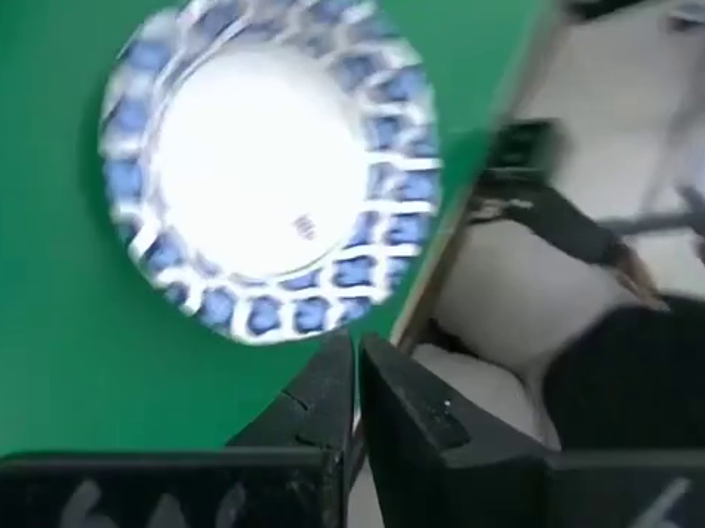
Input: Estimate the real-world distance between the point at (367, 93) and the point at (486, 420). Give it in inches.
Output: Around 10 in, point to point.
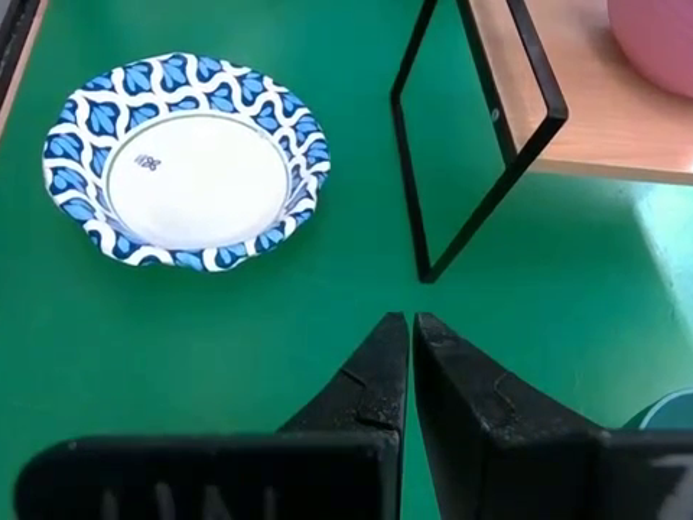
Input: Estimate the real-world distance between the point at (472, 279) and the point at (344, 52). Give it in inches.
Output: Around 10 in, point to point.
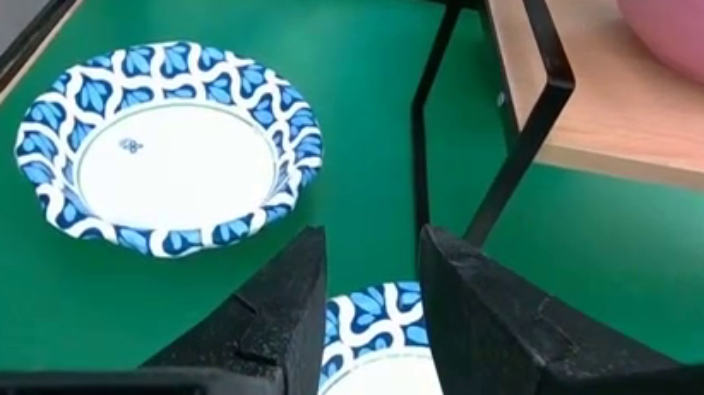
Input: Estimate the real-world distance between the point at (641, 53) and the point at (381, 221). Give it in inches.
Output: Around 7 in, point to point.
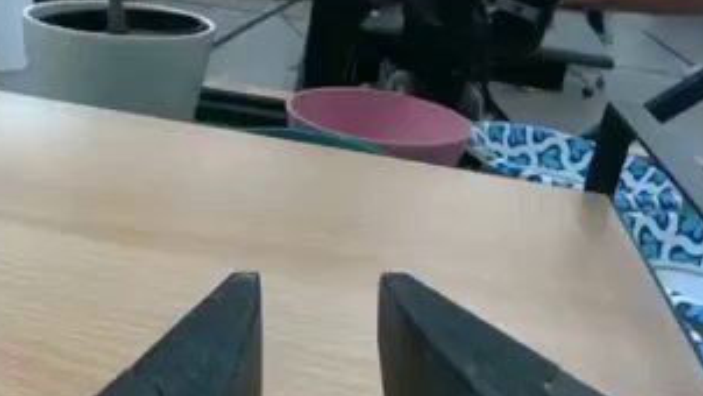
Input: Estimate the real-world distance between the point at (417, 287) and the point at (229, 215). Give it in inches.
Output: Around 5 in, point to point.
